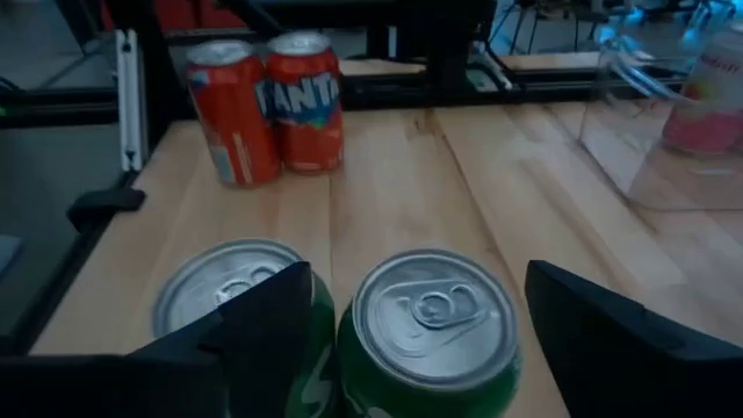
**Moving the red soda can seen at <702, 128> the greatest distance sideways to touch a side border, which border, left or right, would it touch?**
left

**Scanning the image like a line of Arabic text, which would you come to first, the green can seen at <233, 266> or the red soda can seen at <702, 128>?**
the red soda can

